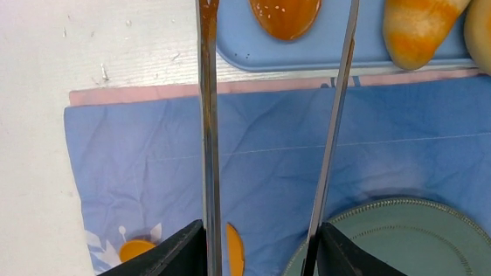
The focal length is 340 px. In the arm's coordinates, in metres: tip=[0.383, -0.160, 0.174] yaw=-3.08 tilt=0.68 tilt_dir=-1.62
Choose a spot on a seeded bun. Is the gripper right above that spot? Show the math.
Seeded bun: pixel (282, 0)
Going straight down, the gripper lands at: (254, 172)
Gap right in the image: about 0.020 m
Gap up in the image: about 0.124 m
Image right, in the arm's axes = (cos(yaw), sin(yaw)) = (cos(-3.08), sin(-3.08)) = (-0.998, -0.062)
Image up, in the arm's axes = (-sin(yaw), cos(yaw)) = (0.062, -0.998)
Move = gap right * image right + gap up * image up = 0.020 * (-0.998, -0.062) + 0.124 * (0.062, -0.998) = (-0.012, -0.125) m
Goal = tip + move = (0.383, -0.160) + (-0.012, -0.125) = (0.371, -0.285) m
Length of the move = sqrt((-0.012)^2 + (-0.125)^2) = 0.126 m
Lined up (within 0.02 m)? 0.126 >= 0.02, so no
